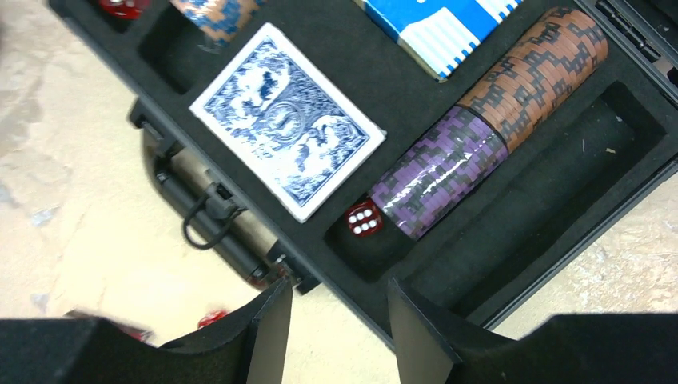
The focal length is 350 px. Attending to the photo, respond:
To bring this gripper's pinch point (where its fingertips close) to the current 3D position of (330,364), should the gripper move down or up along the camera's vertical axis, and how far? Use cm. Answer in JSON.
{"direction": "down", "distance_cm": 9.3}

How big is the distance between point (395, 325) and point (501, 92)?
0.406 feet

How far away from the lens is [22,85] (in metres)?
0.27

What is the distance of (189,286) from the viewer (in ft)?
0.89

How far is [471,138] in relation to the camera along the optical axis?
0.17 meters

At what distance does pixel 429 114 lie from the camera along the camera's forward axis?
0.621 feet

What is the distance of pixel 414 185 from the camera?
6.99 inches

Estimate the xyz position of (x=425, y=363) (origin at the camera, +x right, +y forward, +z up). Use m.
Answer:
(0.018, 0.079, -0.038)

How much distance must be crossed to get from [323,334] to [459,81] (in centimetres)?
20.0

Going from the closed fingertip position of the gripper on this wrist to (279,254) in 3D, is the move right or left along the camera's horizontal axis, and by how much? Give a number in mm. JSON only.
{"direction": "left", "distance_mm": 37}

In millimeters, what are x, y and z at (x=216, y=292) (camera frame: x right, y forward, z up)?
(-100, 268, -75)

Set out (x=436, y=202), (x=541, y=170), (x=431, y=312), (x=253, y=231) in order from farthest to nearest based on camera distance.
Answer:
(x=253, y=231) → (x=541, y=170) → (x=436, y=202) → (x=431, y=312)

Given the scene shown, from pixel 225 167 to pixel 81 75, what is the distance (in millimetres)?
164

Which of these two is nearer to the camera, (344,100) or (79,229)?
(344,100)

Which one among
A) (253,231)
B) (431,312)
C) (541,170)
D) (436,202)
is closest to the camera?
(431,312)

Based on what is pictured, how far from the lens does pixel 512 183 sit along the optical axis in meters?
0.21

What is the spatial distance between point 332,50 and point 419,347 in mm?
160

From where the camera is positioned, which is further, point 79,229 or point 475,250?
point 79,229

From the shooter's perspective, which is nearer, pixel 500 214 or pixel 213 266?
pixel 500 214

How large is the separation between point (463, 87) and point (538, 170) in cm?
7.2

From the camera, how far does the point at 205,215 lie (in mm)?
241

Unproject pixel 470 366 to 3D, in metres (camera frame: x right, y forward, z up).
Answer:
(0.019, 0.053, -0.026)

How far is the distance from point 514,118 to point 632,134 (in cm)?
9.0

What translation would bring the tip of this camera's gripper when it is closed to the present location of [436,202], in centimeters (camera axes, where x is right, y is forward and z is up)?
(4.9, 3.2, 3.3)

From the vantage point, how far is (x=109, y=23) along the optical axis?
20.5 cm

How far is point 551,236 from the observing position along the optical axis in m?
0.20

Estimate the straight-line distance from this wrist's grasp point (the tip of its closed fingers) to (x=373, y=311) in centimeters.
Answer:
6.8
